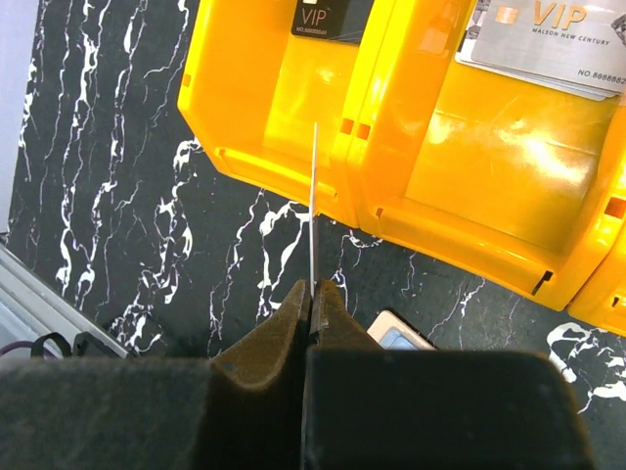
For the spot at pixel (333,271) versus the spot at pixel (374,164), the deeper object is the spot at pixel (333,271).
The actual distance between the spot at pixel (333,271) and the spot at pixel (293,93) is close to 0.13 meters.
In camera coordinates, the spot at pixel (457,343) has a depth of 0.27 meters.
